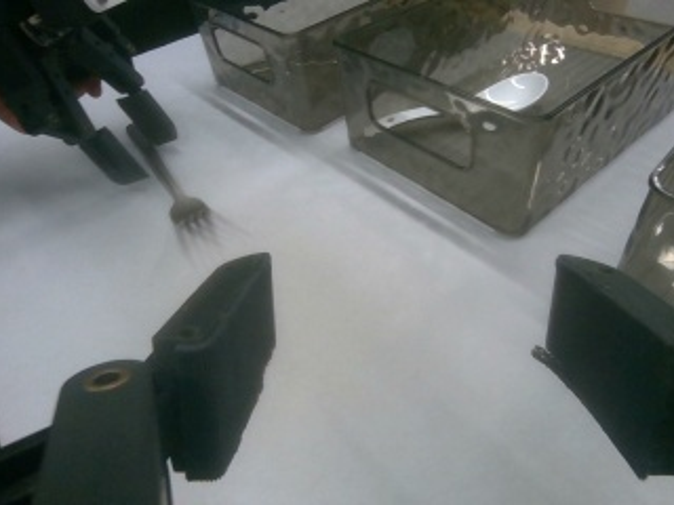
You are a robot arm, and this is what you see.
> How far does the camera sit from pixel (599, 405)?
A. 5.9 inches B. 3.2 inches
B
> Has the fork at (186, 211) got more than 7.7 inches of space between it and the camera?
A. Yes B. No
A
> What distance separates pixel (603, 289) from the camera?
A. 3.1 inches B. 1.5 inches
A
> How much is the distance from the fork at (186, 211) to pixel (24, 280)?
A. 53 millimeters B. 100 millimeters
B
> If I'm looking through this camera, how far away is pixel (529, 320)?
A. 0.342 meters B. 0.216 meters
B
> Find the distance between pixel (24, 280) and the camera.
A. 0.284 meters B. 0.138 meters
A
